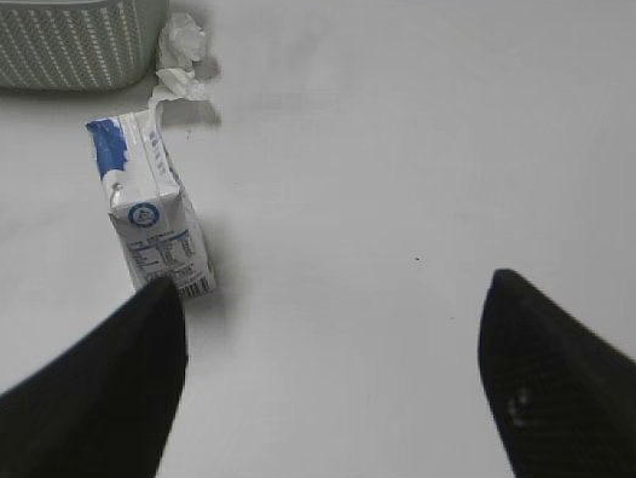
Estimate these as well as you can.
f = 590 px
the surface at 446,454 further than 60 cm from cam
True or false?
false
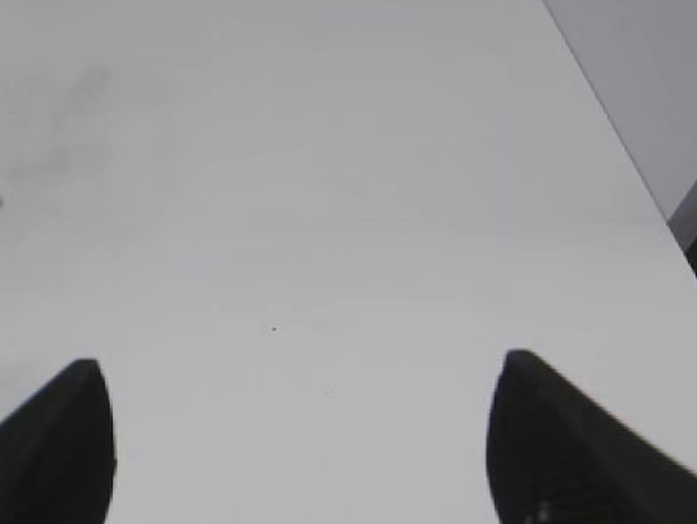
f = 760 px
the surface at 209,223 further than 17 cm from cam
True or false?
true
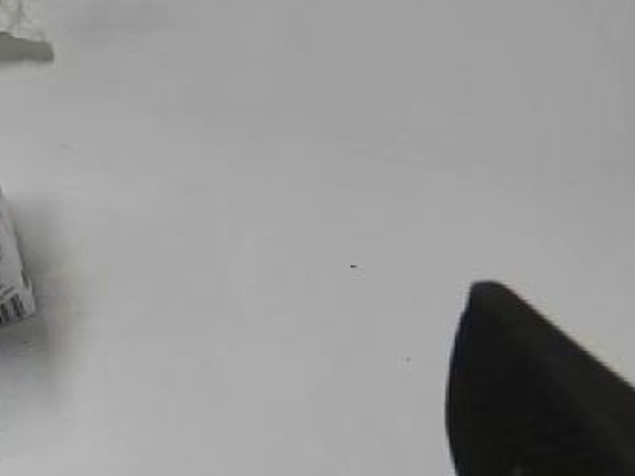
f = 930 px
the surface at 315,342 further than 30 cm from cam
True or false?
true
